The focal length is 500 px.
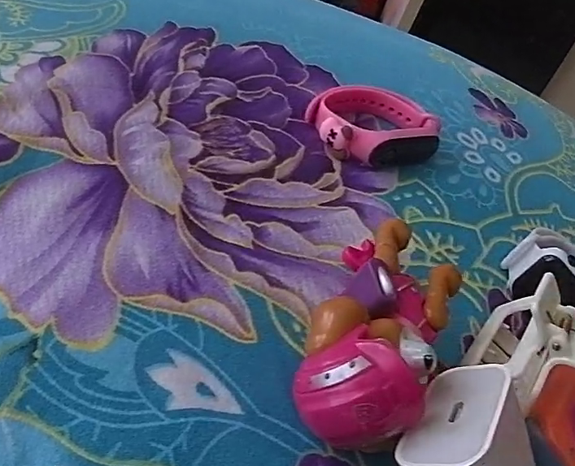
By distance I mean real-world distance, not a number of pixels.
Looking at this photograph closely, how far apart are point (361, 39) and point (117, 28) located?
157 mm

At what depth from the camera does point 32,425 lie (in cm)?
11.8

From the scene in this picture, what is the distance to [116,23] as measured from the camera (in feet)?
0.88

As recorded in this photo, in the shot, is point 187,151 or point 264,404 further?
point 187,151

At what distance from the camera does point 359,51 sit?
30.7 centimetres

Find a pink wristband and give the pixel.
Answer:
(376,123)

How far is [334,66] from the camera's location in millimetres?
286

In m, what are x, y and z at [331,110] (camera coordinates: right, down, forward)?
(0.021, -0.059, 0.232)

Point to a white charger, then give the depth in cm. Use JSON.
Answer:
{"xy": [465, 444], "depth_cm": 11.1}

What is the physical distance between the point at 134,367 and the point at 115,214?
6.2 centimetres

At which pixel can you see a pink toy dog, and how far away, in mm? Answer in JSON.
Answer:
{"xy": [363, 379], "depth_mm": 120}

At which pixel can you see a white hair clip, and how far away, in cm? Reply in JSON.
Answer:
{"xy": [538, 347], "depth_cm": 14.6}

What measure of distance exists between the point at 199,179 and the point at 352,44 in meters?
0.17

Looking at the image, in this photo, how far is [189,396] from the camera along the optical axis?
0.14 meters

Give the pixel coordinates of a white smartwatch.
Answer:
(559, 269)

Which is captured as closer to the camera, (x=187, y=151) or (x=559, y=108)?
(x=187, y=151)

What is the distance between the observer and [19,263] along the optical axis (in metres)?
0.15

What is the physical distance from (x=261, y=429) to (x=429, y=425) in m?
0.05

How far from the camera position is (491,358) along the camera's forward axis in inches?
6.97

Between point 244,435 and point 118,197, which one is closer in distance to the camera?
point 244,435

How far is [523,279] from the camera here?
0.20 metres

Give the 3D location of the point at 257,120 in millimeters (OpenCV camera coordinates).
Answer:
(-14, -54, 234)

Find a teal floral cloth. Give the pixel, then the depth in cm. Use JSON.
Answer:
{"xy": [18, 249], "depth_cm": 15.4}
